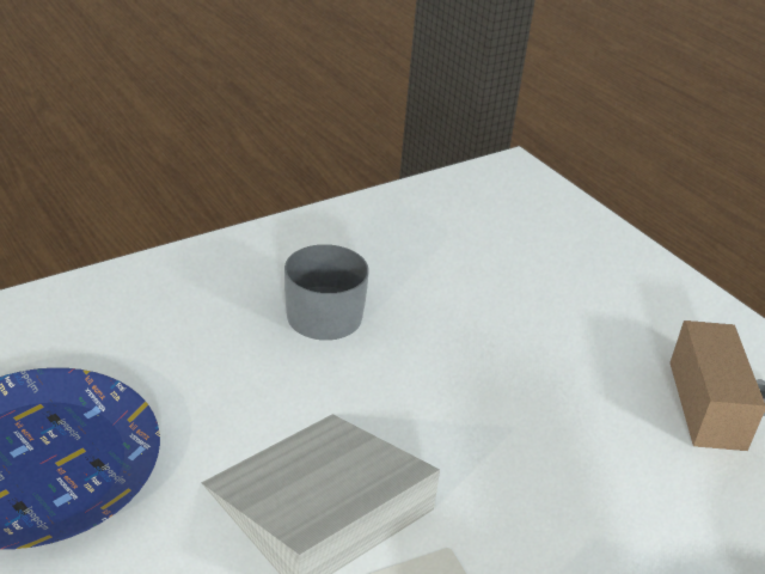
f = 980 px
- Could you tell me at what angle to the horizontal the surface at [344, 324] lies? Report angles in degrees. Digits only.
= 85
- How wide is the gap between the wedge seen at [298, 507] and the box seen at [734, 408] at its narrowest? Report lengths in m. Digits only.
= 0.205
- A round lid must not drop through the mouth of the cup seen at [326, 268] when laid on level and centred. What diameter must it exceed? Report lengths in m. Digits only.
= 0.064
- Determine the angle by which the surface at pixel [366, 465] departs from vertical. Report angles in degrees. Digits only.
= 71
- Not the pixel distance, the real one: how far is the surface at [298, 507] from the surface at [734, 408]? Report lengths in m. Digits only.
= 0.314
